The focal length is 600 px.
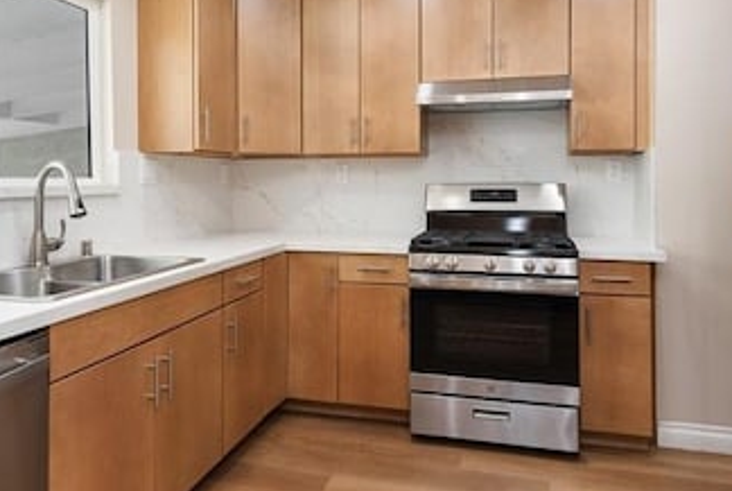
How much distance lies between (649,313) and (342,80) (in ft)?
6.22

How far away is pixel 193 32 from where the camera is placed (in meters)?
2.74

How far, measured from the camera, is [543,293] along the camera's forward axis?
268 cm

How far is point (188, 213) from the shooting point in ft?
10.6

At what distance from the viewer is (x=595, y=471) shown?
265cm

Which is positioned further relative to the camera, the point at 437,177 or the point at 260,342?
the point at 437,177

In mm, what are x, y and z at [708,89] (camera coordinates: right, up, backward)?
(1508, 699, -2601)

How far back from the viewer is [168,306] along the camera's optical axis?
6.72ft

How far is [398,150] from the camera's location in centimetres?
317

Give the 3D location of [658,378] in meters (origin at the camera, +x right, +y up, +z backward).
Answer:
(1.32, -0.58, -2.81)

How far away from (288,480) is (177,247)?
111 centimetres

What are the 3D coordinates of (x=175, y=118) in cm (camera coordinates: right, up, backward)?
(-91, 62, -279)

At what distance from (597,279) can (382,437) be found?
124 centimetres

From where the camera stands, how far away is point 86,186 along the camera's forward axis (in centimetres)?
249

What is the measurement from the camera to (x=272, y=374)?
9.80 feet

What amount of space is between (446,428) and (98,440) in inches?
63.6

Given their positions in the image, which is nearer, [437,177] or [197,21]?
[197,21]

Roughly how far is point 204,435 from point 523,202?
1908 millimetres

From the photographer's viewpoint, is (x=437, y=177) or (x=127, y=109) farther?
(x=437, y=177)

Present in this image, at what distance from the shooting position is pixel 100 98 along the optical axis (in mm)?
2653

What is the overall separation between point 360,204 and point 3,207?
6.37 feet
